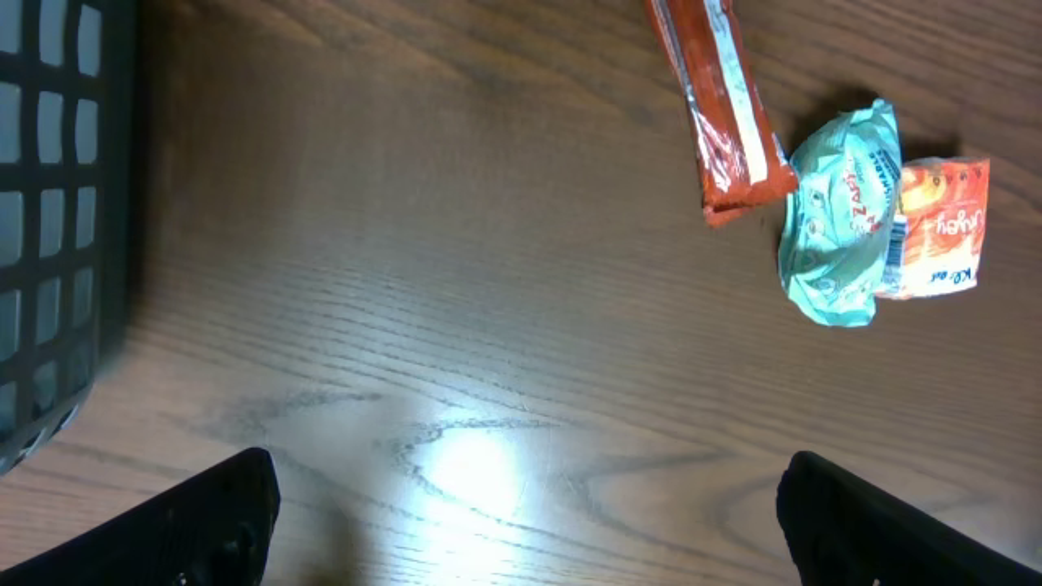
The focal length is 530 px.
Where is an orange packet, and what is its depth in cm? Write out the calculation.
Location: (943, 230)
Edge pixels: (925, 297), (951, 158)
Apparent size = sqrt((951 - 925)^2 + (297 - 158)^2) = 141 px
Actual size: about 7.5 cm
Depth = focal length * actual size / apparent size = 530 * 7.5 / 141 = 28.2 cm
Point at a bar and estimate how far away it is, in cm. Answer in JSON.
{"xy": [717, 114], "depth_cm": 26.7}
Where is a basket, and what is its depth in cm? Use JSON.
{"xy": [49, 214], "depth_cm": 20.4}
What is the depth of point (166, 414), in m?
0.307
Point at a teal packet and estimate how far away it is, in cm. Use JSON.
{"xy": [834, 214], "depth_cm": 27.1}
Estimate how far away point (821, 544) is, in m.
0.084
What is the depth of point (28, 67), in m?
0.182
